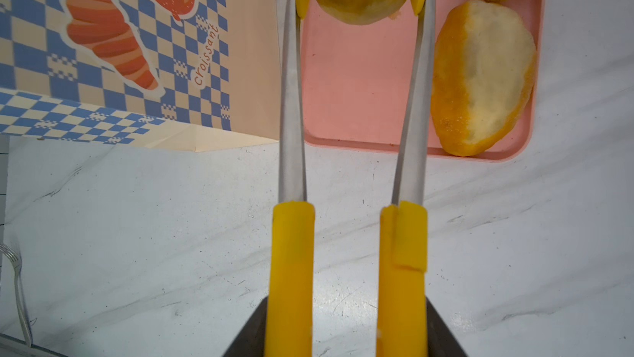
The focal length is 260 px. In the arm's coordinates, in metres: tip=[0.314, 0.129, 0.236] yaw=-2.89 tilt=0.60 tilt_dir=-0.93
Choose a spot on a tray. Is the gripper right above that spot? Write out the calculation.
Tray: at (358, 92)
Where the gripper would land: (347, 309)
Error right in the picture ~ -0.040 m (as if seen from straight overhead; perspective puts the point's pixel right of the landing spot)
Error up in the picture ~ 0.151 m
Picture right, in the arm's axes = (cos(yaw), sin(yaw)) = (cos(-2.89), sin(-2.89)) = (-0.969, -0.249)
Picture up, in the arm's axes = (-sin(yaw), cos(yaw)) = (0.249, -0.969)
Move = error right * picture right + error up * picture up = -0.040 * (-0.969, -0.249) + 0.151 * (0.249, -0.969) = (0.076, -0.136) m
Target = tip + move = (0.314, 0.129) + (0.076, -0.136) = (0.390, -0.007) m
Distance to move = sqrt(0.076**2 + (-0.136)**2) = 0.156 m
Lined up (within 0.02 m)? 0.156 >= 0.02, so no
